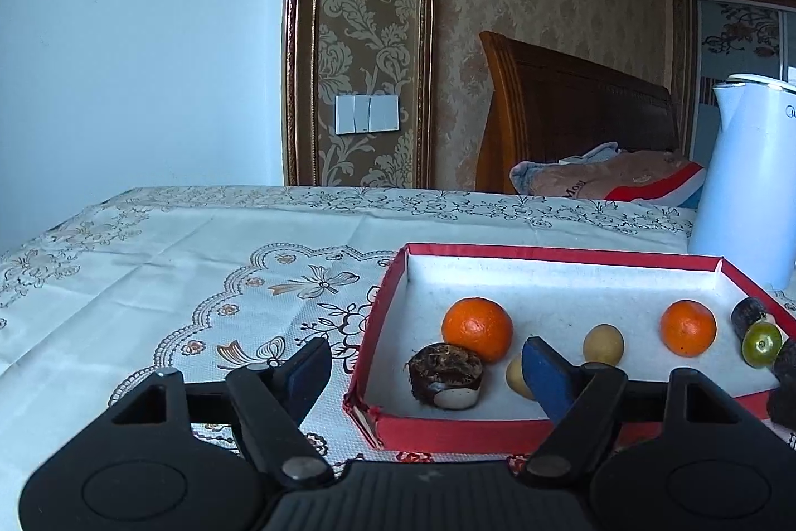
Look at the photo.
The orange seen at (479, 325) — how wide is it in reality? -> Roughly 4.2 cm
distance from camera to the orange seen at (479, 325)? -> Roughly 23.5 cm
